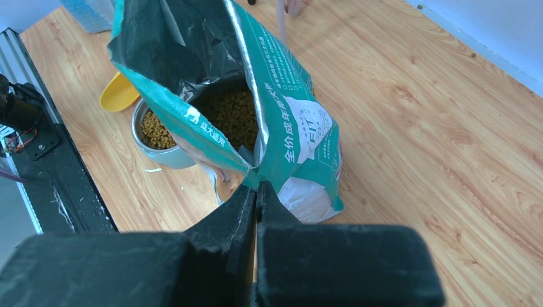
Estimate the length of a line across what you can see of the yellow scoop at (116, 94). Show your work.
Physical size ≈ 5.4 cm
Endpoints: (107, 85), (127, 106)
Apparent size = sqrt((127 - 107)^2 + (106 - 85)^2) = 29 px
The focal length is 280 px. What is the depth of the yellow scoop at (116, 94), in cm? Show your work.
Depth = focal length * physical size / apparent size = 280 * 5.4 / 29 = 52.1 cm
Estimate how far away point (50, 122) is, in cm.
59.1
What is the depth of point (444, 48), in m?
0.501
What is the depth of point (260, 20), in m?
0.587
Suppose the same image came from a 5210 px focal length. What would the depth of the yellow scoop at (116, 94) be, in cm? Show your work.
Depth = focal length * physical size / apparent size = 5210 * 5.4 / 29 = 970.1 cm
